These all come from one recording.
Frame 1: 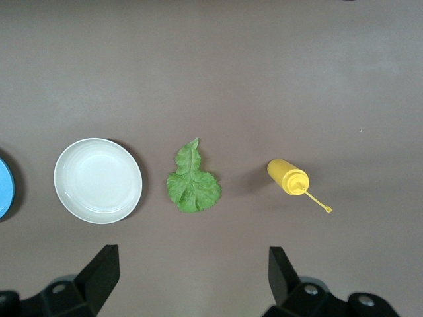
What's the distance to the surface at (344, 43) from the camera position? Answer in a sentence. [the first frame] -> The surface at (344, 43) sits about 535 mm away.
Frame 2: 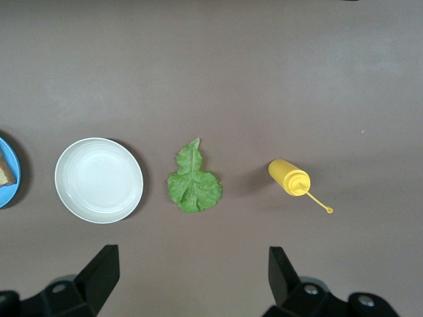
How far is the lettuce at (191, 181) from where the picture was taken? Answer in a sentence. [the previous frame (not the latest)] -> The depth is 575 mm.
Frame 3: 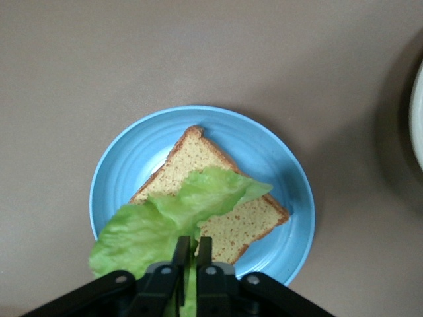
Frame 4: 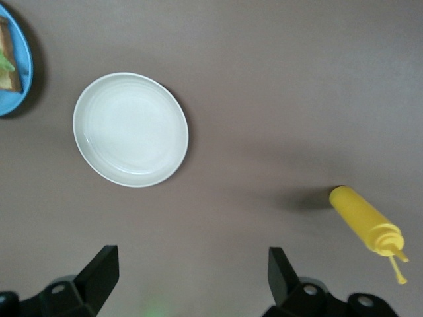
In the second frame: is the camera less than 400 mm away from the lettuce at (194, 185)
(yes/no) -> no
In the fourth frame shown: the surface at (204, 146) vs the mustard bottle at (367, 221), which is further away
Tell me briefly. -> The surface at (204, 146).
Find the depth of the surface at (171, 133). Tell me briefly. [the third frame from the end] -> Depth: 572 mm.
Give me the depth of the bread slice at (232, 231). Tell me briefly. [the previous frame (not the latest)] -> Roughly 228 mm.
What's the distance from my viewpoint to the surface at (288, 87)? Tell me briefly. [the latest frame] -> 423 mm or so.
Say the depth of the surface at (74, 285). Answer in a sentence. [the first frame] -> It's 112 mm away.
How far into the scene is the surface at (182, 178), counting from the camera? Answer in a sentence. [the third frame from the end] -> It's roughly 575 mm from the lens.
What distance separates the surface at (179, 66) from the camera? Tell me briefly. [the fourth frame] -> 420 mm, roughly.
